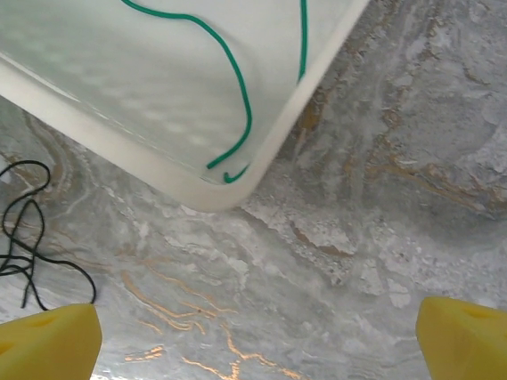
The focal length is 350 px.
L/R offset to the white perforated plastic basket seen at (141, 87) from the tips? left by 7.0 centimeters
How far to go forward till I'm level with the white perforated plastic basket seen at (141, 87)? 15.1 centimeters
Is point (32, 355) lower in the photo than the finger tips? yes
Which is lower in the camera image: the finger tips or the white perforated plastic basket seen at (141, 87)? the finger tips
